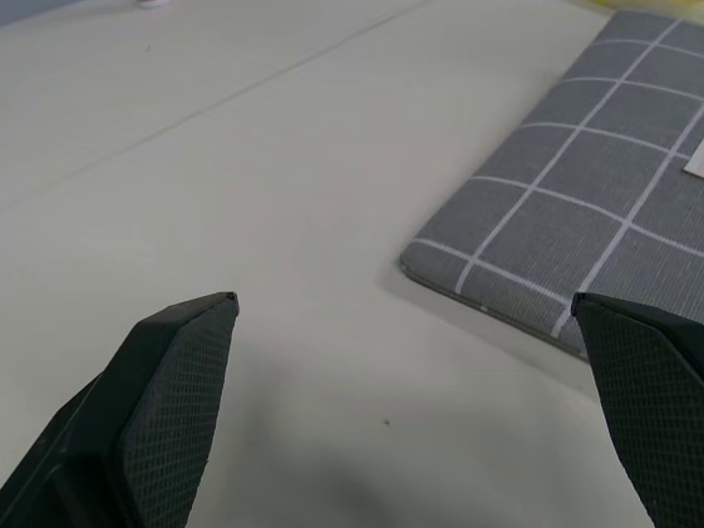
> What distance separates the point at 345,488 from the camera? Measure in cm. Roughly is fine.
Around 13 cm
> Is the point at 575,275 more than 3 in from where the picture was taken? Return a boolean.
True
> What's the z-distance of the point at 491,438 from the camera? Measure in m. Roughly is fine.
Around 0.14 m
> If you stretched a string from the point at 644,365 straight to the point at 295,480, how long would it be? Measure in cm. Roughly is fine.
Around 9 cm
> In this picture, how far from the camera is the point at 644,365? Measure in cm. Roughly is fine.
Around 8 cm
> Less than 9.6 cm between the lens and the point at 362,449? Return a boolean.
False
